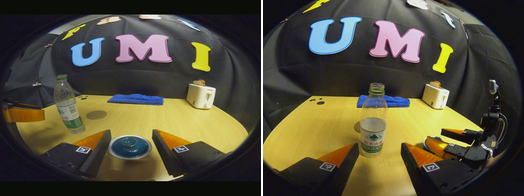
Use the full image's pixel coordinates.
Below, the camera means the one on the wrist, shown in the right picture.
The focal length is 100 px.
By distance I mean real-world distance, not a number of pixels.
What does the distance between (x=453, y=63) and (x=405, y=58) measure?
0.50m

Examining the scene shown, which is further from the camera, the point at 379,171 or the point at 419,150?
the point at 379,171

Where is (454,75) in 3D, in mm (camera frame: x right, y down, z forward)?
(604, -248, 759)

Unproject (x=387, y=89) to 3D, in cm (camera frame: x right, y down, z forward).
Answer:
(-4.0, -7.2, 66.0)

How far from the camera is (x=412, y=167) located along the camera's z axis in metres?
0.08

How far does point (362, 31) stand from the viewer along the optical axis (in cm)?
40.5

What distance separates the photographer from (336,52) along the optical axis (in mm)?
412

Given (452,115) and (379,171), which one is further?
(452,115)

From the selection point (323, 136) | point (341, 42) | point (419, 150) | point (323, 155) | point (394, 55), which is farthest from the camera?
point (394, 55)

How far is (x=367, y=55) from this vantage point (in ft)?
1.63

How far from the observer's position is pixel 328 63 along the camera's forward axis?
0.43 m

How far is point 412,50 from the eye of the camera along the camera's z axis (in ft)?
1.87

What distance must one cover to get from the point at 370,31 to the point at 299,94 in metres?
0.69

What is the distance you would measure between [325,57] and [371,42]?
0.30 m

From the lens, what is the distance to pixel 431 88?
71.2 centimetres

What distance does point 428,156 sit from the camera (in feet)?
0.31

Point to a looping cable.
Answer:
[502,123]

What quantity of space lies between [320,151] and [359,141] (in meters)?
0.14
